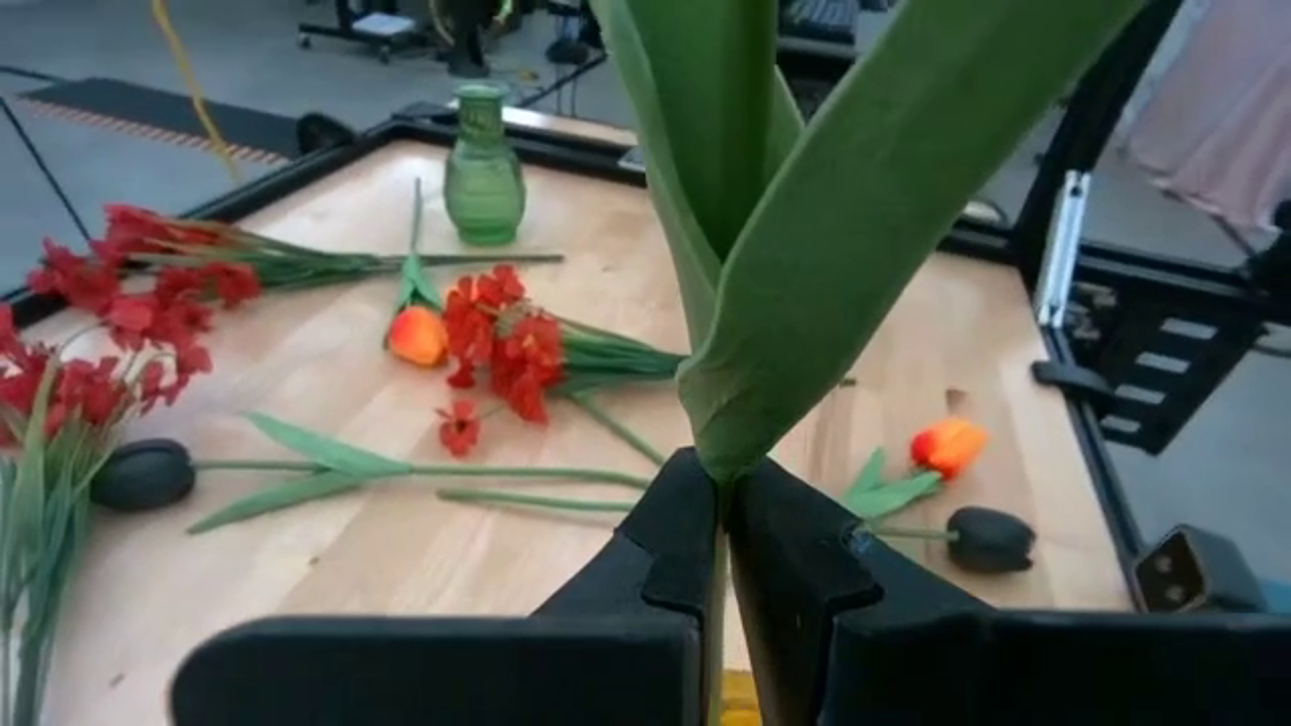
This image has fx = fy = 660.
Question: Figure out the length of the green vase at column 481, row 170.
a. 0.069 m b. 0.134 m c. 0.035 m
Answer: b

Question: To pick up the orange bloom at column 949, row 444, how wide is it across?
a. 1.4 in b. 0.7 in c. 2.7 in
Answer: a

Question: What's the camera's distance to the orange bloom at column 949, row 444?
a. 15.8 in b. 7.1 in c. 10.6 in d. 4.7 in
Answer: a

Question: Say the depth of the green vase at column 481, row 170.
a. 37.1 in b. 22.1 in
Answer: b

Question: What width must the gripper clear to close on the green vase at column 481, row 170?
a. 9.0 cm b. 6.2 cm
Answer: b

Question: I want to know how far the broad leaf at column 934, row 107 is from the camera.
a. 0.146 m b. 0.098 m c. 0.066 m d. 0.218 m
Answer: c

